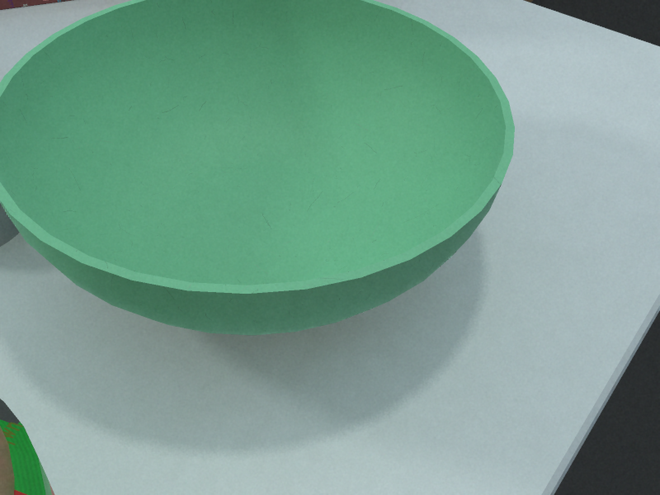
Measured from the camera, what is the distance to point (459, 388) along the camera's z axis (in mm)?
249

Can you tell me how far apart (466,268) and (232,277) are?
0.087 m

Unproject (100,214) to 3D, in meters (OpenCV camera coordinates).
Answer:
(-0.085, -0.012, 0.283)

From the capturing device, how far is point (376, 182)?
0.310 meters

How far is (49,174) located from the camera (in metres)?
0.274

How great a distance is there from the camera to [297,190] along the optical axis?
31.0cm

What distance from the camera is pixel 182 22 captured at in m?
0.321

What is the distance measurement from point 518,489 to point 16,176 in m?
0.187

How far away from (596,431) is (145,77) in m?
0.828

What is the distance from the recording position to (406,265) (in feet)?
0.688

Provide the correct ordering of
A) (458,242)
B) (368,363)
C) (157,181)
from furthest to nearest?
(157,181) → (368,363) → (458,242)

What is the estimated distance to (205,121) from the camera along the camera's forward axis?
32.8cm

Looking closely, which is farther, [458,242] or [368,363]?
[368,363]

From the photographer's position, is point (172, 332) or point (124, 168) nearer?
point (172, 332)

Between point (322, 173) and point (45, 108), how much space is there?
0.109 m

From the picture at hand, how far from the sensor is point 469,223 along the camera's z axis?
8.75 inches

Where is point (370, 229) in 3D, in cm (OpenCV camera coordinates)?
(1.5, -0.7, 29.3)

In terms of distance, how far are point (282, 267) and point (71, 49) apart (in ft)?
0.383

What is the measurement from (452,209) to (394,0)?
211 mm

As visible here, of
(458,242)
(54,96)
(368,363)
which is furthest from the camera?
(54,96)

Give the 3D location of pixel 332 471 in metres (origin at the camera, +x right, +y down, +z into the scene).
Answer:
(0.001, 0.066, 0.226)

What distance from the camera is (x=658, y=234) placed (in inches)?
12.00

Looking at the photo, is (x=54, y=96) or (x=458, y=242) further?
(x=54, y=96)
